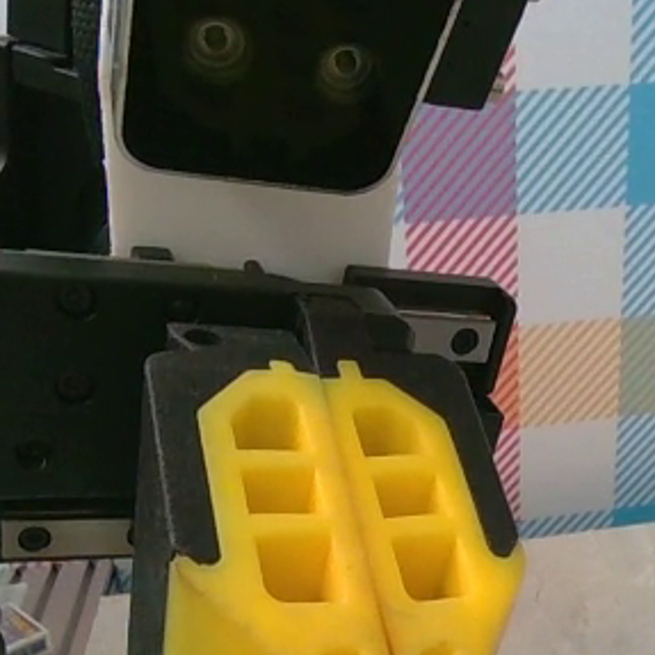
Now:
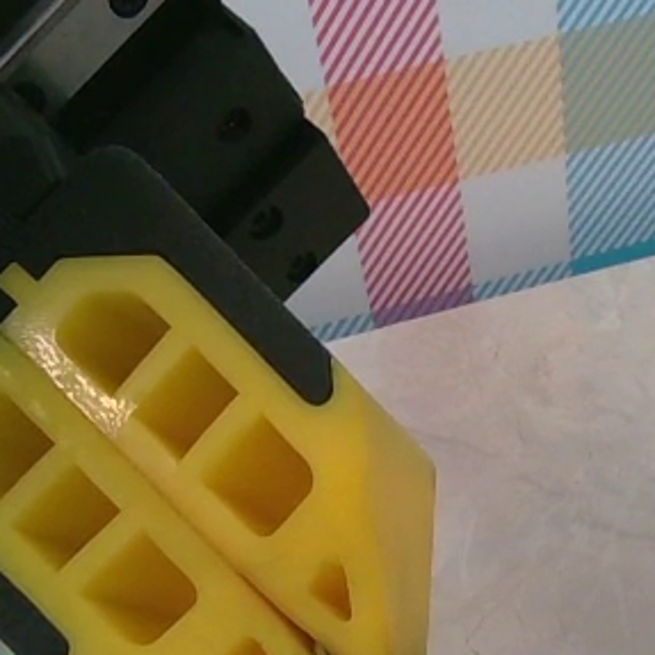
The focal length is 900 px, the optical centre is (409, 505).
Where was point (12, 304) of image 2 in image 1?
moved
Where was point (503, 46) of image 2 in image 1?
[571, 322]
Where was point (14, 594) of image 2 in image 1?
moved
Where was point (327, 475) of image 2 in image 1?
moved
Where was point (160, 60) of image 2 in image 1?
moved
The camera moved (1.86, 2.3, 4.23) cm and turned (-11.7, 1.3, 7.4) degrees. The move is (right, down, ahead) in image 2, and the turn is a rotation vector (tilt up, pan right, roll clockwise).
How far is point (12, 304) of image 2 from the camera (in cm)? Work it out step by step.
In image 1: it moved, so can't triangulate
Depth by eye ≈ 10.3 cm
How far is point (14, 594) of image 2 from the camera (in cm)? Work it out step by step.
In image 1: it moved, so can't triangulate
Depth by eye ≈ 10.2 cm
